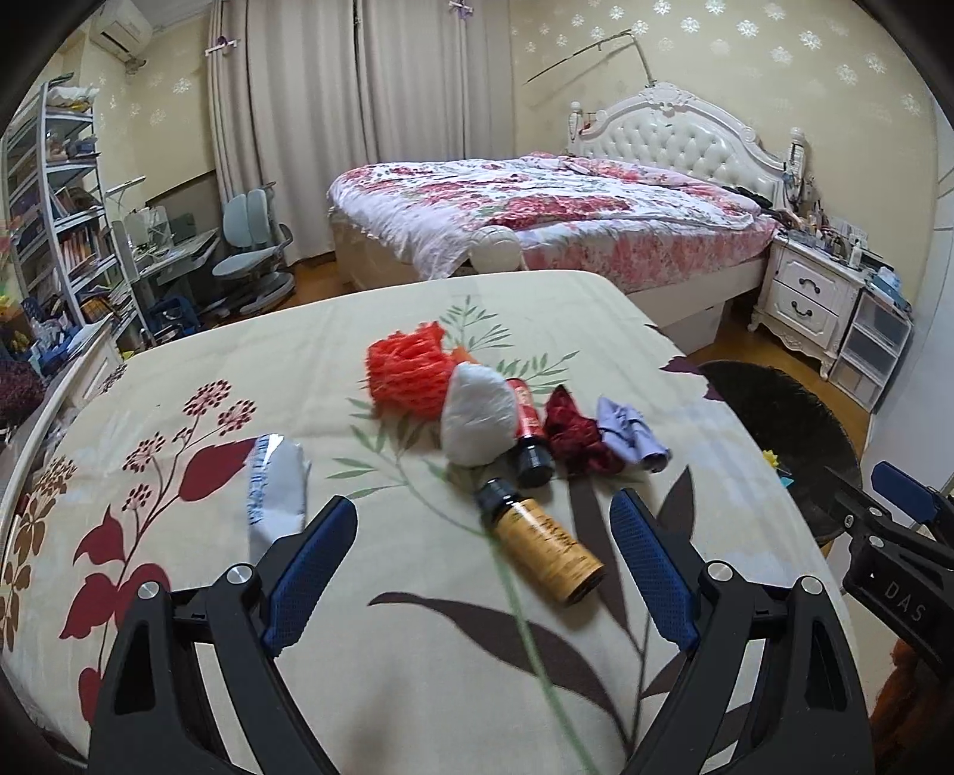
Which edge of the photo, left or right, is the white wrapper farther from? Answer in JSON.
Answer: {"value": "right"}
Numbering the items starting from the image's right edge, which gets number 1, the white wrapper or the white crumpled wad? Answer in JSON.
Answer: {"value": "the white crumpled wad"}
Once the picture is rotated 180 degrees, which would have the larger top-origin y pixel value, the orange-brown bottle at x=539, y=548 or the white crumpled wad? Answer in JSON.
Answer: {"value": "the white crumpled wad"}
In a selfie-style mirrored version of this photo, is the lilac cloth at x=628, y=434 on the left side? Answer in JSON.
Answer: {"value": "yes"}
